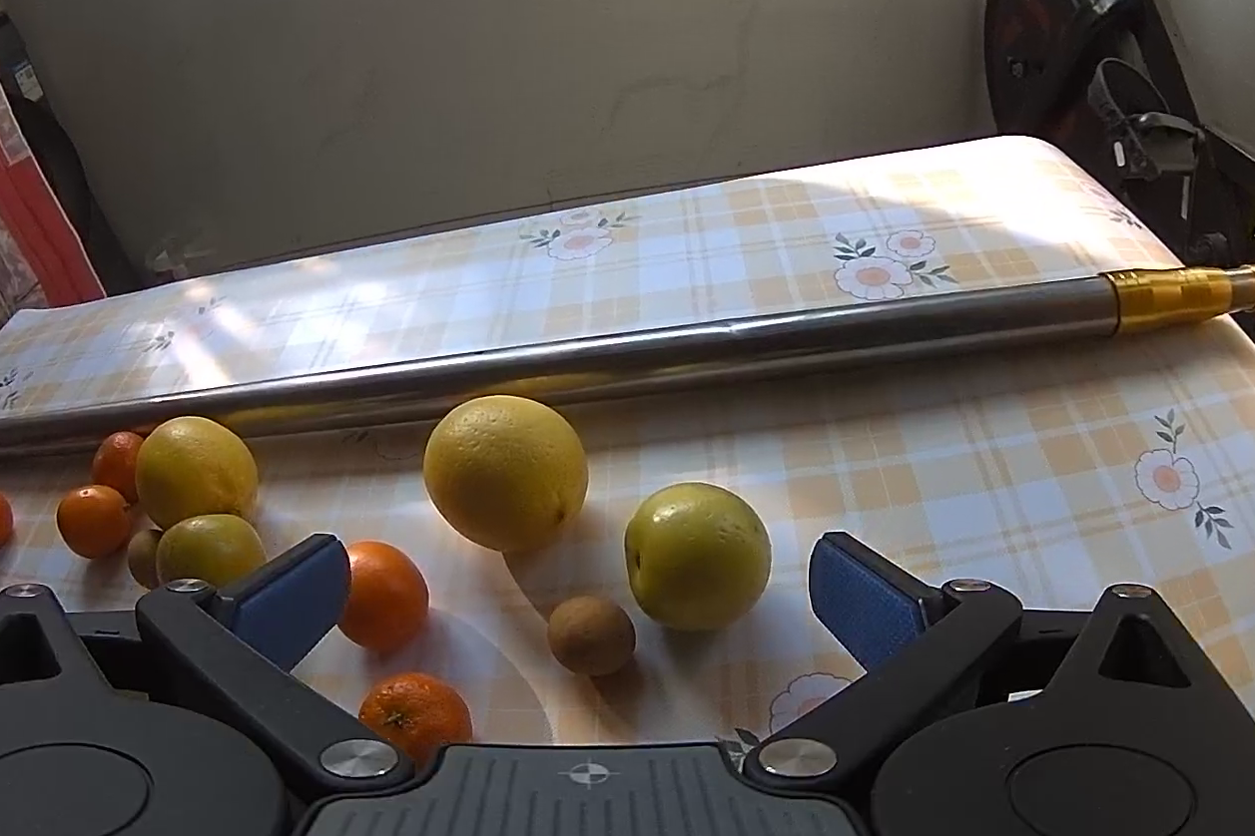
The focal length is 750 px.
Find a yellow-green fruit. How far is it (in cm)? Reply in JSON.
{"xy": [694, 544], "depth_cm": 21.1}
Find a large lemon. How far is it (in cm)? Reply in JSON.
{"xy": [195, 468], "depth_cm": 28.3}
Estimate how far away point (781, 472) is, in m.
0.277
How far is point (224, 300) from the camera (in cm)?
49.3
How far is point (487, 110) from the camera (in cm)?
140.5
